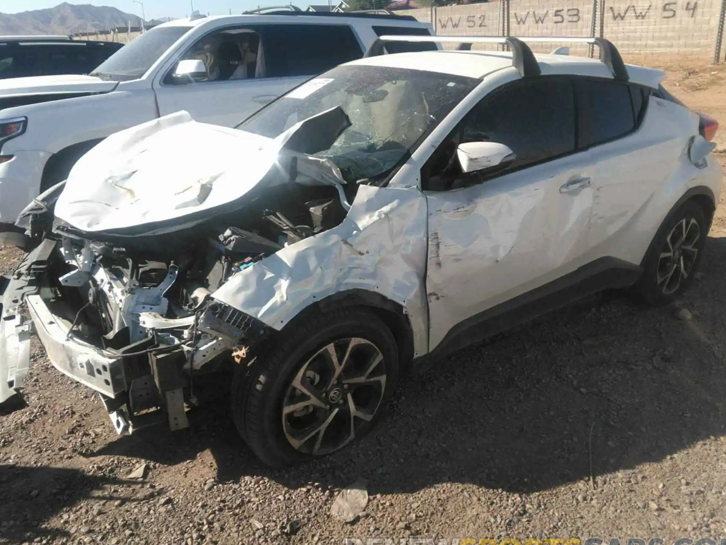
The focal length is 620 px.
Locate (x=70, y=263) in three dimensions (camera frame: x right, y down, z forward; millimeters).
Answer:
(-1569, -47, 3316)

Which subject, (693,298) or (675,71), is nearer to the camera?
(693,298)

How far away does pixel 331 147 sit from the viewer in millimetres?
3528

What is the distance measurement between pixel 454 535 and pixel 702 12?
20.9 meters

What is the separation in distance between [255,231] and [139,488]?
1.31 metres

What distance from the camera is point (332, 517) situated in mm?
2706

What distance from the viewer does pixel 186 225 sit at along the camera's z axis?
284 cm

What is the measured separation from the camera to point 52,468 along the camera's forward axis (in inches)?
117

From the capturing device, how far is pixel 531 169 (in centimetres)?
348

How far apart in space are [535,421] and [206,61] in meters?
5.11

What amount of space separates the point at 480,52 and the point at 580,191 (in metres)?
1.11

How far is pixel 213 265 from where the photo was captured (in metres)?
2.92

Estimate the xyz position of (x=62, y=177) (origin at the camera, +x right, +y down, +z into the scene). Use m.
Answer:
(-2.63, -0.83, 5.42)

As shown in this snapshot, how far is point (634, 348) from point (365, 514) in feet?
7.57

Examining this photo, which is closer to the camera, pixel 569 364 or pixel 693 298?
pixel 569 364

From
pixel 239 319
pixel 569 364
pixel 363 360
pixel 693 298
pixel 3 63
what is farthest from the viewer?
pixel 3 63

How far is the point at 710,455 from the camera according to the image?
3106mm

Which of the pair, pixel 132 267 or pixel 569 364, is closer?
pixel 132 267

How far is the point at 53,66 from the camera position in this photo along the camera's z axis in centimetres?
931

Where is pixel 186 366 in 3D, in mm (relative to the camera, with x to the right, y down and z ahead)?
(-727, 387, 2545)

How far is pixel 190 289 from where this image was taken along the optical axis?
290cm

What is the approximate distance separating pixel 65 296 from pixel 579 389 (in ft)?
9.64

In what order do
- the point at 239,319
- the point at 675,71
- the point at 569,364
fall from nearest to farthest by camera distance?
the point at 239,319, the point at 569,364, the point at 675,71
